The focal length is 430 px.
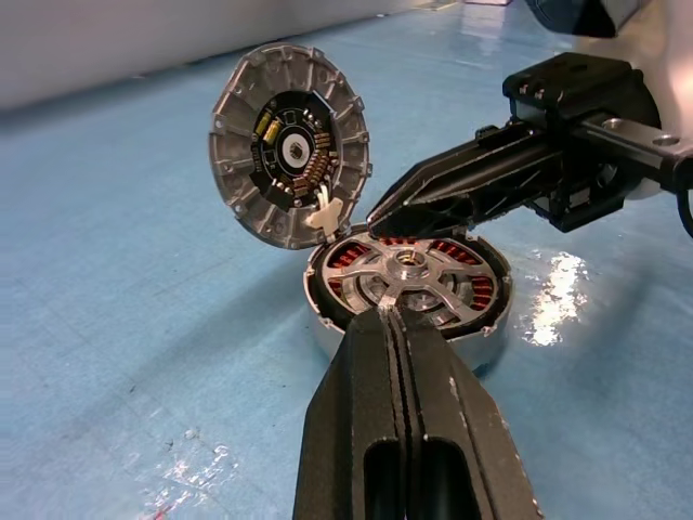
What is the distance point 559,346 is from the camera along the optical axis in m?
0.20

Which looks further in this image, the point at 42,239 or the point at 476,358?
the point at 42,239

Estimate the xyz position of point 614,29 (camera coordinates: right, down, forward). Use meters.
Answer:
(0.094, -0.082, 0.147)

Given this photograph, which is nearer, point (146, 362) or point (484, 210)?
point (484, 210)

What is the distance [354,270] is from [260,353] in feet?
0.19

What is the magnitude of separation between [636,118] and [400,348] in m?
0.13

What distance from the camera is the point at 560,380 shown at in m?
0.18

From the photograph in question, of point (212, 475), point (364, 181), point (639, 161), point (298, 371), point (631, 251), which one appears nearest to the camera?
point (639, 161)

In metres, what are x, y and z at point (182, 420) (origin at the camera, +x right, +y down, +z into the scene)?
(-0.066, 0.064, 0.171)

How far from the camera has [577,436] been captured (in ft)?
0.54

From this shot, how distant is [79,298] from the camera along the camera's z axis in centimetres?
22.8

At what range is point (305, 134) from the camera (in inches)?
7.81

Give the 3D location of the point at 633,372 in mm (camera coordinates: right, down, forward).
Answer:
(128, 48, 187)

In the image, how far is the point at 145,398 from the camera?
7.07 inches

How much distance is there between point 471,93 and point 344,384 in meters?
0.48

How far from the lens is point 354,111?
21.2 cm

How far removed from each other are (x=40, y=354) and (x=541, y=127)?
0.24m

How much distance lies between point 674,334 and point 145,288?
0.27 meters

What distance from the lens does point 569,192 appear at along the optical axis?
16.4 cm

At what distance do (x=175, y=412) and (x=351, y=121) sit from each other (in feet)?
0.51

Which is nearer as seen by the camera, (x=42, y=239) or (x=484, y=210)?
(x=484, y=210)

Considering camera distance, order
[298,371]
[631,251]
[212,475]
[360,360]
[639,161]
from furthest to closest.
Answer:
[631,251]
[298,371]
[212,475]
[639,161]
[360,360]

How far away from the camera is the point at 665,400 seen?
177 mm
